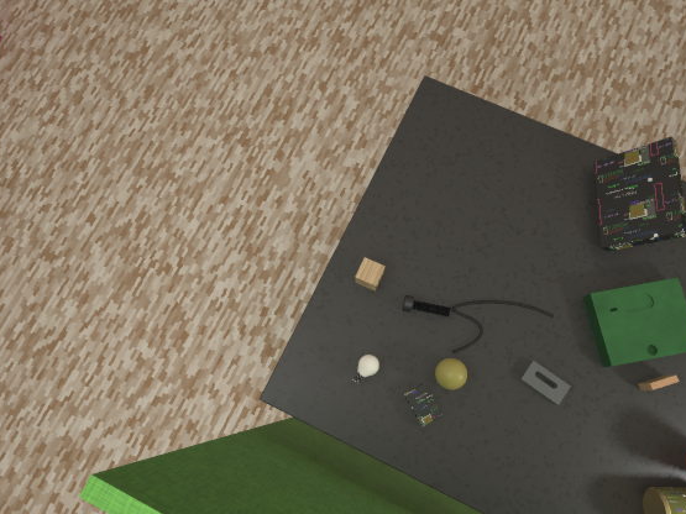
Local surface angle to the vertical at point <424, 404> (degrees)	90 degrees
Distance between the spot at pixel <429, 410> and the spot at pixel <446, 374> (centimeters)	7.7 centimeters
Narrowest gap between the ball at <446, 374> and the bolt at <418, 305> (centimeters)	7.8 centimeters
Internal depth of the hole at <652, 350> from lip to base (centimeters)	1.0 centimeters
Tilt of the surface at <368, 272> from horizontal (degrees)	0 degrees
